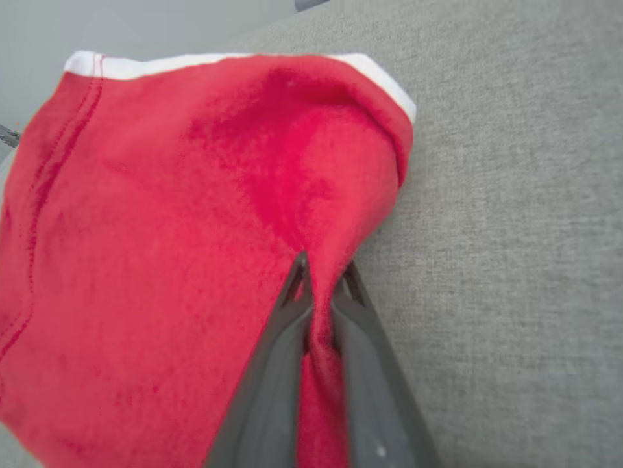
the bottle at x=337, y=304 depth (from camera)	Not in frame
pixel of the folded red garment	x=154, y=227
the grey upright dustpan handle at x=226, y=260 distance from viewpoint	Not in this picture
